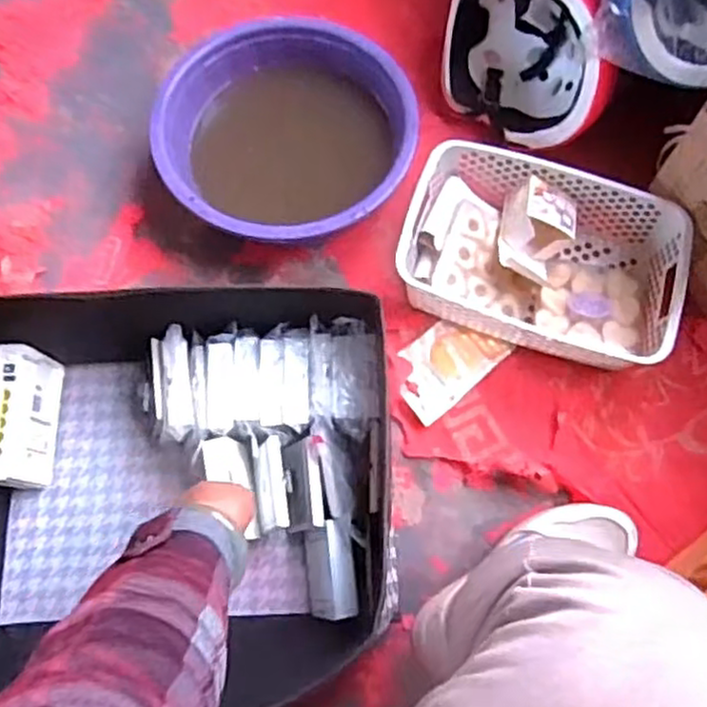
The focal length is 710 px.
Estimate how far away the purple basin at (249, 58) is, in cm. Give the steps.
Endpoints: (148, 130), (419, 130)
True span ≈ 31.6 cm
Apparent span = 419 - 148 = 271 px
Distance from the camera = focal length · true span / apparent span = 710 · 31.6 / 271 = 82.8 cm
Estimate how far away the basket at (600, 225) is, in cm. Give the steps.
Endpoints: (403, 221), (685, 302)
True span ≈ 33.0 cm
Apparent span = √((685 - 403)² + (302 - 221)²) = 293 px
Distance from the camera = focal length · true span / apparent span = 710 · 33.0 / 293 = 80.0 cm
